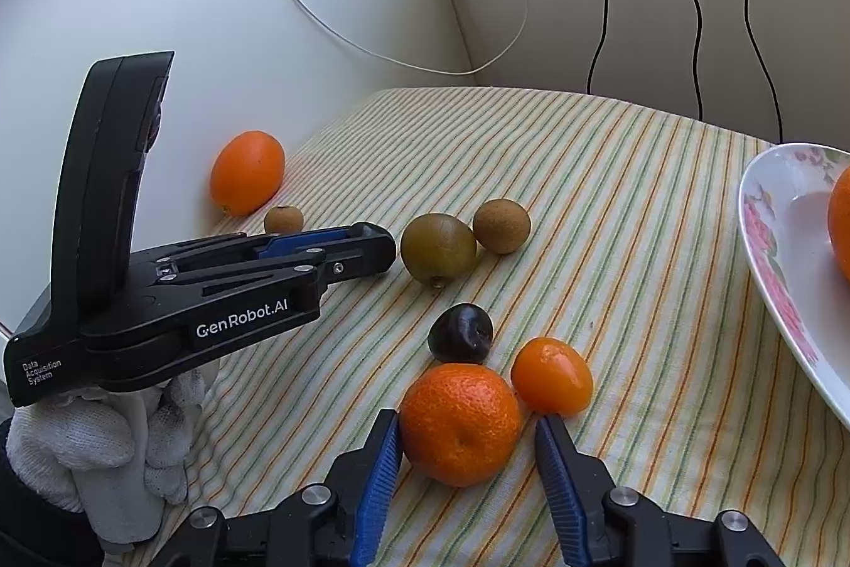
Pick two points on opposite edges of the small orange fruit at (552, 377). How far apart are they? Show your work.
Real size ≈ 2.7 cm
Edge pixels: (510, 369), (593, 386)
Apparent size = √((593 - 510)² + (386 - 369)²) = 85 px
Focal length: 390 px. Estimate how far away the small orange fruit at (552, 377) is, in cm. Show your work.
Depth = focal length · real size / apparent size = 390 · 2.7 / 85 = 12.4 cm
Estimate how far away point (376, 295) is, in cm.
18.2
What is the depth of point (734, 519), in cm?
6.1
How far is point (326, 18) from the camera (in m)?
0.279
